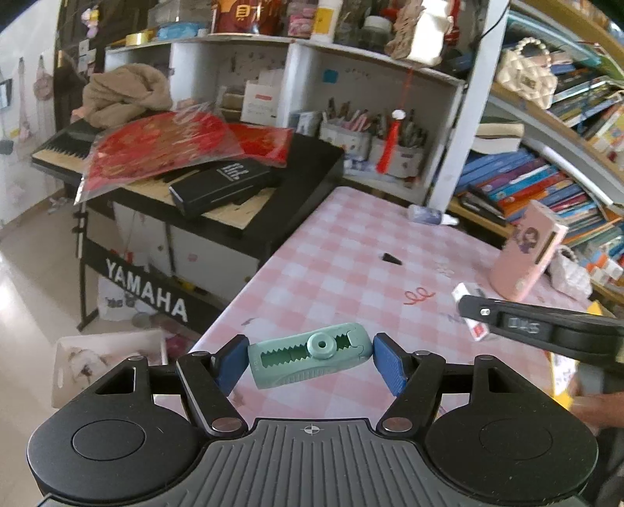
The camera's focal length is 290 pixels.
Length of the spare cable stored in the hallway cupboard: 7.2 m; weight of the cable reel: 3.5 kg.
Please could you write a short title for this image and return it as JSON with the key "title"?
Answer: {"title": "Gripper Holding a Green Plastic Object Over a Pink Checked Table"}
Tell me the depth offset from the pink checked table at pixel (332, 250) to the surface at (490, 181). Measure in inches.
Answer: 5.9
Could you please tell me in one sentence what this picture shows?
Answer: A black gripper holds a pale green plastic object with a toothed slot over a pink checked table in a cluttered room with a keyboard and bookshelves.
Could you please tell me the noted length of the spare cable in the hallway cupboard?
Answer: 7.2 m
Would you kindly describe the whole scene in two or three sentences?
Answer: In the foreground, a black gripper with blue pads holds a green plastic item above a table with a pink and white checked cover. On the left, a Yamaha keyboard on a stand is piled with a brown cloth, red items in clear plastic and a black box. Shelves behind and to the right hold books, pens, jars and other household things, and part of a hand and another dark device can be seen at the right edge.
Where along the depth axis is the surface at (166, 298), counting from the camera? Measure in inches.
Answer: 31.4
